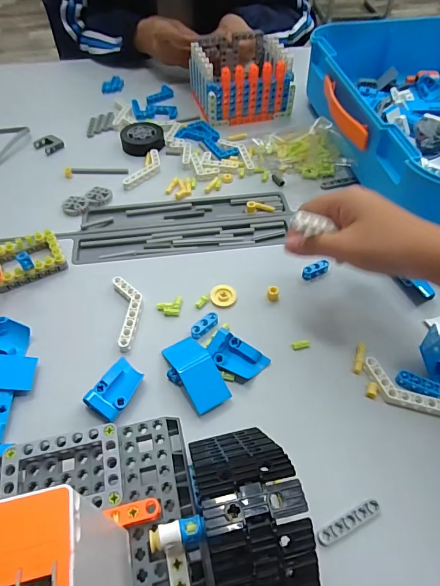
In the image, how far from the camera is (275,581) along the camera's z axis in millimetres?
178

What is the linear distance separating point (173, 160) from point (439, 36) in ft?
1.569

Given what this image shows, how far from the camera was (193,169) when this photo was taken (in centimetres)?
50.6

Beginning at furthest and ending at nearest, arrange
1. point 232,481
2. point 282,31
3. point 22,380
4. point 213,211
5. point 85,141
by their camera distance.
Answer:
point 282,31 > point 85,141 > point 213,211 > point 22,380 > point 232,481

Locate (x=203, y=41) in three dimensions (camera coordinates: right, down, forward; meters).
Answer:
(-0.025, -0.383, 0.598)

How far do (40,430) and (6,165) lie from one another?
370 millimetres

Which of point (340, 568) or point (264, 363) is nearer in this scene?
point (340, 568)

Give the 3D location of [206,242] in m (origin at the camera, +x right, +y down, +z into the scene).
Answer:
(-0.015, -0.056, 0.434)

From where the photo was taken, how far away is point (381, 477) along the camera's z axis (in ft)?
0.939

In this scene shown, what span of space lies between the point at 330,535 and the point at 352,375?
12.3cm

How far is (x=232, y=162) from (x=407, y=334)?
302 mm

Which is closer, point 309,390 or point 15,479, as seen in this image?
point 15,479

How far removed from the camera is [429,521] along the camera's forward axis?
0.882ft

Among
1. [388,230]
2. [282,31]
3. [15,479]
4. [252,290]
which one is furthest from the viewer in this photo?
[282,31]

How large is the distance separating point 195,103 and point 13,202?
1.051 ft

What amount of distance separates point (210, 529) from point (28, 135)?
22.18 inches

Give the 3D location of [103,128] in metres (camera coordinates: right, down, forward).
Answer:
(-0.168, -0.238, 0.568)

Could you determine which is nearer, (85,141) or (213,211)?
(213,211)

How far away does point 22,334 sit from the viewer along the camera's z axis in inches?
13.85

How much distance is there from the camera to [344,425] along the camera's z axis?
0.314 m

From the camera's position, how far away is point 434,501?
10.89 inches

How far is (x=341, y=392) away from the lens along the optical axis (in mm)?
329

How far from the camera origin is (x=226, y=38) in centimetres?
59.9
